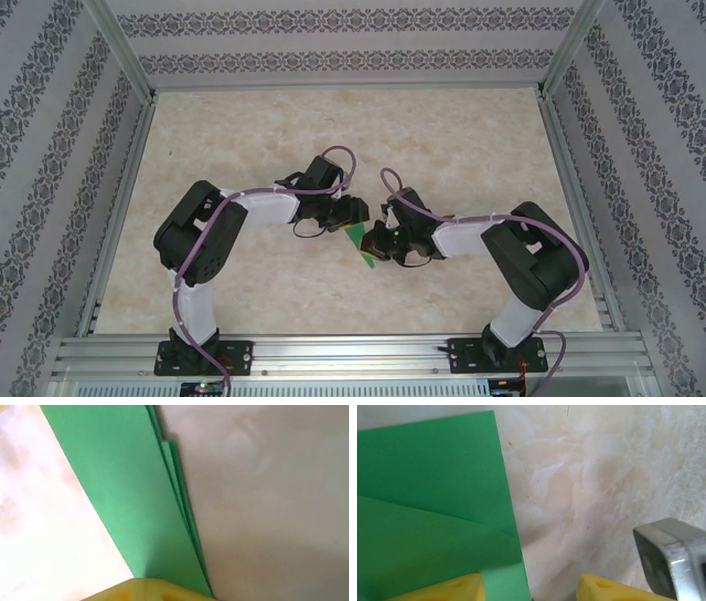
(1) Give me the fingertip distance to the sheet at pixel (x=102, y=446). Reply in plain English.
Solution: Roughly 0.041 metres.
